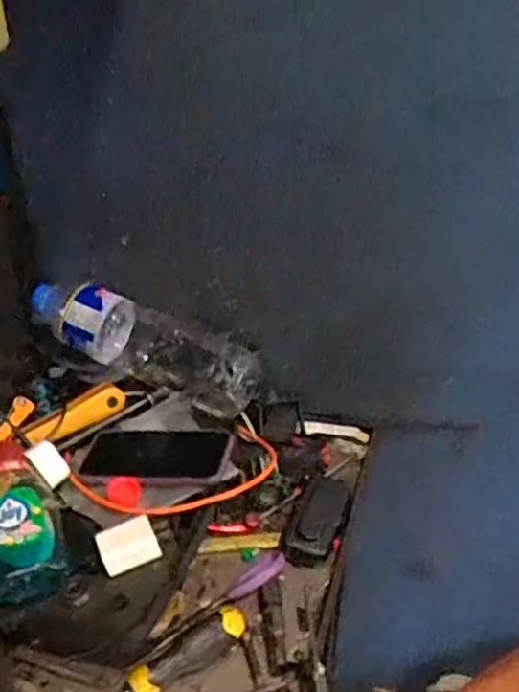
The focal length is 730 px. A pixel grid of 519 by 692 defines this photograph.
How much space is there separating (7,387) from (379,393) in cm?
42.6

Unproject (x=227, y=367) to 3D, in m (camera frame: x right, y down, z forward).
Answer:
(-0.033, 0.022, 0.748)

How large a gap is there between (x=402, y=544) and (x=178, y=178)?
585mm

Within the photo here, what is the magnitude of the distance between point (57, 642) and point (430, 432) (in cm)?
47.3

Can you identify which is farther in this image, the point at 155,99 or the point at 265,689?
the point at 155,99

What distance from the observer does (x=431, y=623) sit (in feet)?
3.449

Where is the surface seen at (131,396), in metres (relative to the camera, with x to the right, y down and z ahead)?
(-0.142, 0.057, 0.805)

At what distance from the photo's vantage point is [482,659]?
105.9 cm

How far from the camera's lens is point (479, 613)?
1.026 metres

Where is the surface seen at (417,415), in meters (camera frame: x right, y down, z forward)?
(0.179, 0.081, 0.843)

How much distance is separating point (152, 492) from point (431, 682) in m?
0.659

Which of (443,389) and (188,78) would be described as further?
(443,389)

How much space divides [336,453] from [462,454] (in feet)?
0.491

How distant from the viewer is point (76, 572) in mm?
611

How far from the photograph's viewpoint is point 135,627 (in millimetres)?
616

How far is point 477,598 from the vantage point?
1.009 metres

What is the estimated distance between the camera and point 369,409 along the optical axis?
0.861 m

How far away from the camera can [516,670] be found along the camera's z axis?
37.0 cm

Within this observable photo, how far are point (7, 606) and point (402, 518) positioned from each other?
0.543m

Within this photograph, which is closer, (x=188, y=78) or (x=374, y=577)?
(x=188, y=78)

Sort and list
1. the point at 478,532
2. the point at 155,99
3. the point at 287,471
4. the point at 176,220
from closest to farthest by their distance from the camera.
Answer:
the point at 155,99 → the point at 176,220 → the point at 287,471 → the point at 478,532

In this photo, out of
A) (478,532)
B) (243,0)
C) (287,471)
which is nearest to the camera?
(243,0)

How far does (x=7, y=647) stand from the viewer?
599 mm
